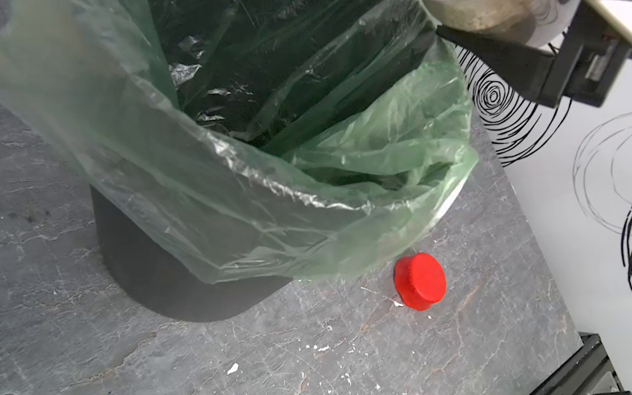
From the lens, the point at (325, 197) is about 13 cm away.
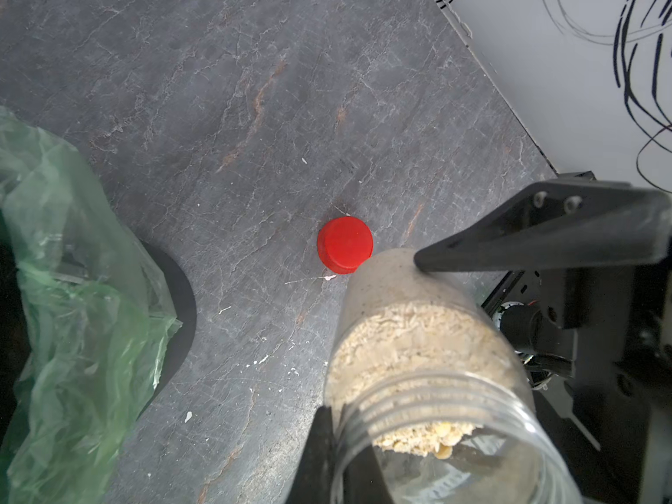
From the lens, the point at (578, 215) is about 10 cm away.
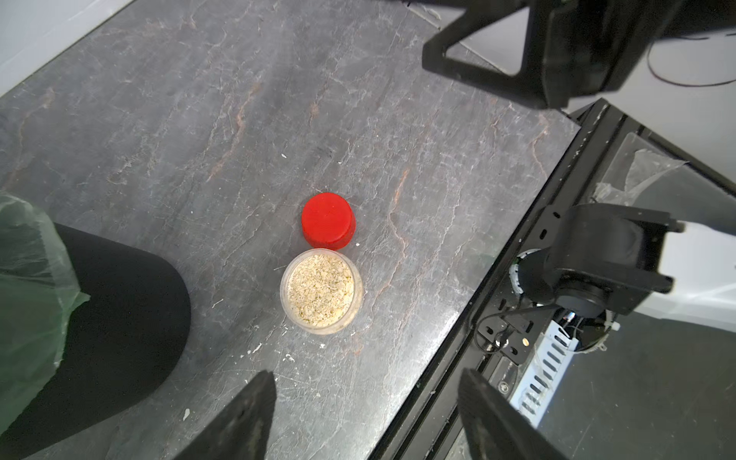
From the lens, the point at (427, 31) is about 44 cm away.
